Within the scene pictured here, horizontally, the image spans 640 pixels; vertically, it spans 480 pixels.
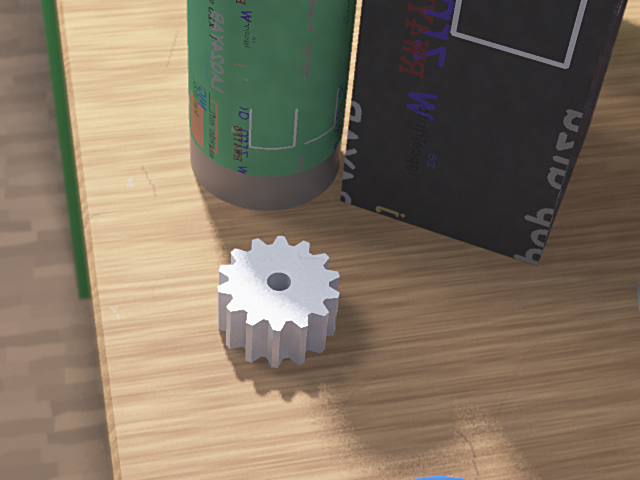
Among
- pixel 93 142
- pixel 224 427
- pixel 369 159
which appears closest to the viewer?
pixel 224 427

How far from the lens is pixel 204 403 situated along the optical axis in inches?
13.12

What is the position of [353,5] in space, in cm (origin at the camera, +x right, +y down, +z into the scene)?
(0.9, -6.5, 34.4)

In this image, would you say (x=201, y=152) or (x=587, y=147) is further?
(x=587, y=147)

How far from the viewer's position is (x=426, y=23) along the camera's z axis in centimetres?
32.6

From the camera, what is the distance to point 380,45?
33.7 cm

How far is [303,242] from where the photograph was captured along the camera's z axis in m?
0.35

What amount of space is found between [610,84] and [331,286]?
0.15 metres

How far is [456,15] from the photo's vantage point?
1.052 feet

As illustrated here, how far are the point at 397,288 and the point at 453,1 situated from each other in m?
0.09

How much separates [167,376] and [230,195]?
6.8 cm

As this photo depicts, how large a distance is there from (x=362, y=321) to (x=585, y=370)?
0.06 metres

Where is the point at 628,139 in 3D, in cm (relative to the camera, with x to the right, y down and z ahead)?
(10.4, -3.4, 41.5)

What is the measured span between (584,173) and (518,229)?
1.97 inches

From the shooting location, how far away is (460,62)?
13.02 inches

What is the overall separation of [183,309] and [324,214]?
0.06 metres

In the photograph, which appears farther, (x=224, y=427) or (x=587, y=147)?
(x=587, y=147)

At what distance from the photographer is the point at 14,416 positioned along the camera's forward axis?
106.8 centimetres

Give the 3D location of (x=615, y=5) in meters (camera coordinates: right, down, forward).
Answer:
(0.073, -0.058, 0.305)

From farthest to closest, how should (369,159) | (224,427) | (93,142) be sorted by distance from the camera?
(93,142)
(369,159)
(224,427)

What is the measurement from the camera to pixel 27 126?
131.0cm

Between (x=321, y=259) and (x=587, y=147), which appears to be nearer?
(x=321, y=259)

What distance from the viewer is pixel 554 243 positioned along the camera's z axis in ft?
1.25
